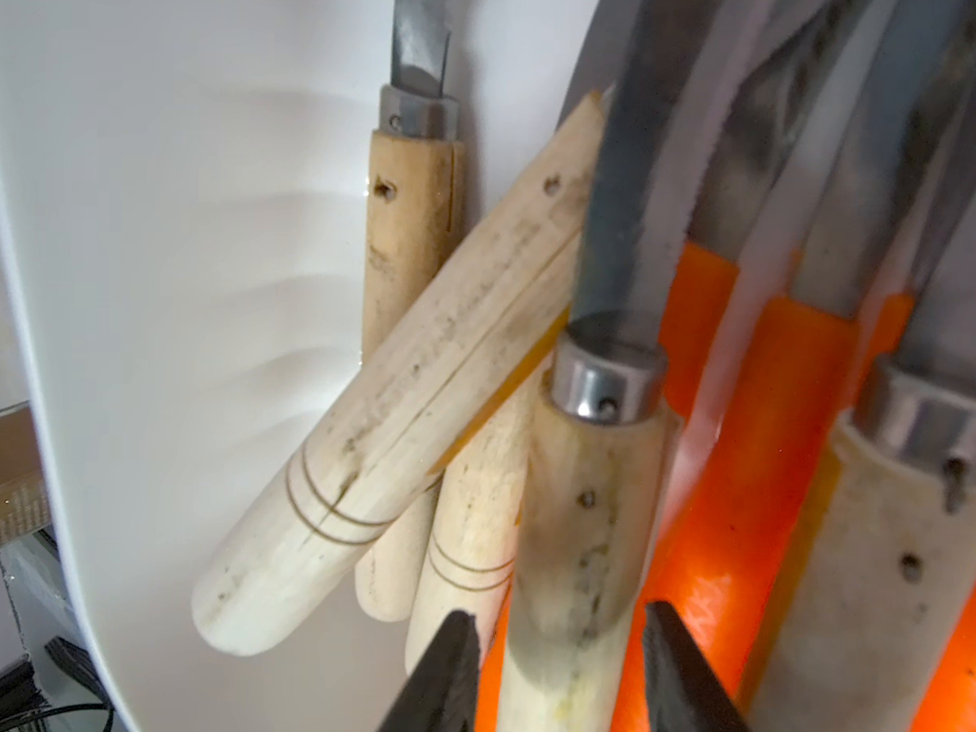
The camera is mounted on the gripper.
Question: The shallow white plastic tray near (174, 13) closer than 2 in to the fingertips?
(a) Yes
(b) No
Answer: (b)

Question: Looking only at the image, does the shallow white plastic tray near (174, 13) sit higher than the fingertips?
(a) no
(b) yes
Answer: (b)

